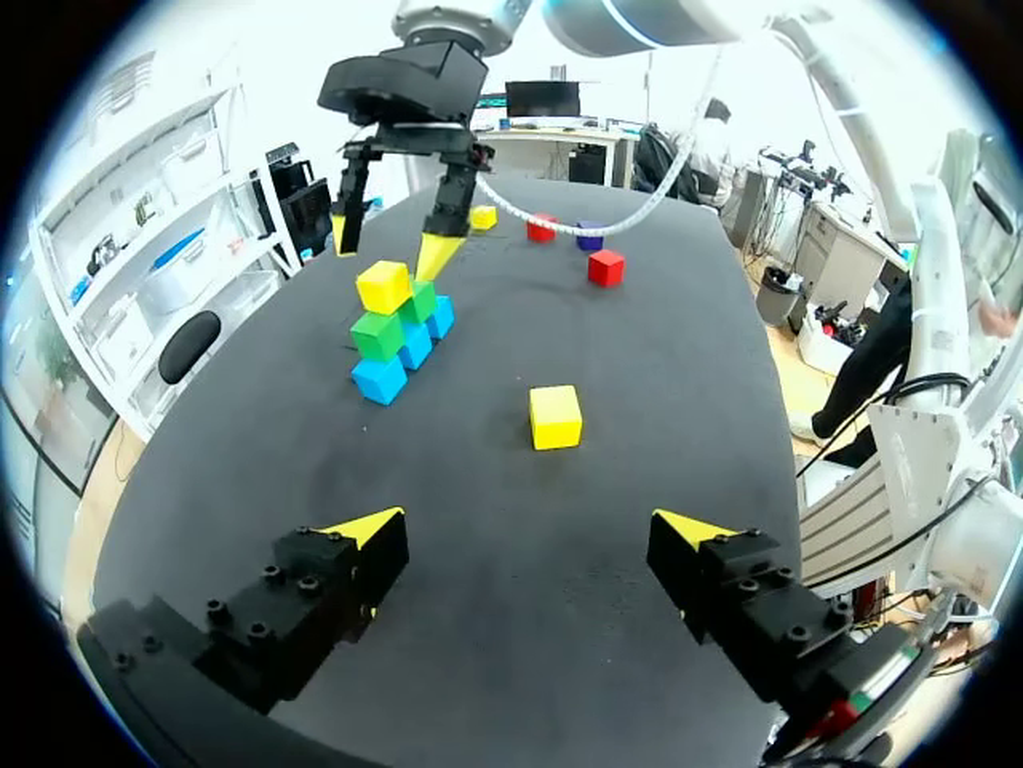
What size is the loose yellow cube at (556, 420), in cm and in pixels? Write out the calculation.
Real size: about 4.2 cm
Edge pixels: (553, 386), (559, 448)
Size in the image = sqrt((559 - 553)^2 + (448 - 386)^2) = 62 px
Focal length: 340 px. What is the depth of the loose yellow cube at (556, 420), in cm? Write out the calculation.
Depth = focal length * real size / size in the image = 340 * 4.2 / 62 = 23.0 cm
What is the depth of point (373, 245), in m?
0.480
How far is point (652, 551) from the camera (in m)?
0.107
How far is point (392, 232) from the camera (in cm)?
50.8
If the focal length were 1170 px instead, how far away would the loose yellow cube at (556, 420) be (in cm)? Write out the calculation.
Depth = focal length * real size / size in the image = 1170 * 4.2 / 62 = 79.3 cm
